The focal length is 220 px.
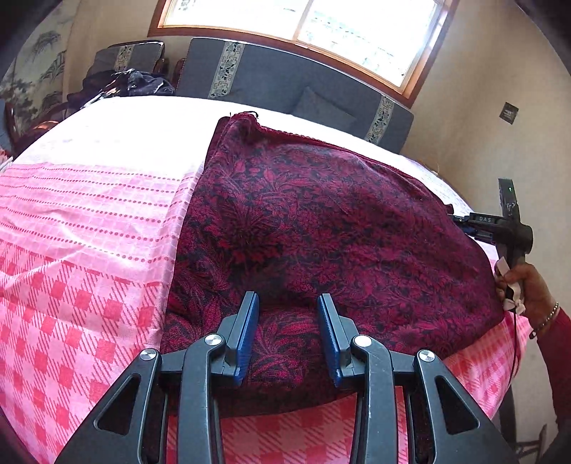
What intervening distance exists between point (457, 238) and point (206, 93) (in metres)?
1.31

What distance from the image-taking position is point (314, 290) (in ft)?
0.41

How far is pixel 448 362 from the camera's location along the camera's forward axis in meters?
0.14

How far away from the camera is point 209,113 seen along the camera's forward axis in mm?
360

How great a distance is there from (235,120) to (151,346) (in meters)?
0.19

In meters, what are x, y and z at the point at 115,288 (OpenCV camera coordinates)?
(-0.107, 0.030, 0.106)

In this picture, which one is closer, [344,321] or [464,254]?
[344,321]

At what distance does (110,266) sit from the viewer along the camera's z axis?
0.11 meters

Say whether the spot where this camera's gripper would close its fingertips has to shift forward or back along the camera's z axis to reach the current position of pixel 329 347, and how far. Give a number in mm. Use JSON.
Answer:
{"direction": "back", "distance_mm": 49}

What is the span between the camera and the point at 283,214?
0.14m

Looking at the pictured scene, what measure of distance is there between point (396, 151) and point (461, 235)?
135.4 cm

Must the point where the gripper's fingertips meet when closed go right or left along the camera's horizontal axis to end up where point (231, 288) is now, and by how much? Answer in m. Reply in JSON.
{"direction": "left", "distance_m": 0.029}

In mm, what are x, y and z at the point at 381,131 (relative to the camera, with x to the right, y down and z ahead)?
(627, -723, 1220)

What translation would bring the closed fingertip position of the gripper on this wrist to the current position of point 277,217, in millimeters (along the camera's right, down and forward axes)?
(-5, -50, 11)

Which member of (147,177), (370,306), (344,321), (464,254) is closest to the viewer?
(344,321)

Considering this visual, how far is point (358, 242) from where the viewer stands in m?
0.16

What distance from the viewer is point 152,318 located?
101 mm

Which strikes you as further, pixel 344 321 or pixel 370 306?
pixel 370 306

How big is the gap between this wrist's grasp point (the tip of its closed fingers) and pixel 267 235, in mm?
40

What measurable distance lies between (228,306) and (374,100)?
4.830 feet

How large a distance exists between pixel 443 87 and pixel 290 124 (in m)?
1.76

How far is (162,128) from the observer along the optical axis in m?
0.27

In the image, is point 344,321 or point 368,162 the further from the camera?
point 368,162

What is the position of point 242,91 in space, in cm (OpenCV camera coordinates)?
(-24.1, -84.2, 101.1)

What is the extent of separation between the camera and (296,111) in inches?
41.95

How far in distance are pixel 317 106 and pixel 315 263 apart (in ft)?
3.88

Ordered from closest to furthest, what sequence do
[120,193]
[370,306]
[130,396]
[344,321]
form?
[130,396] → [344,321] → [370,306] → [120,193]
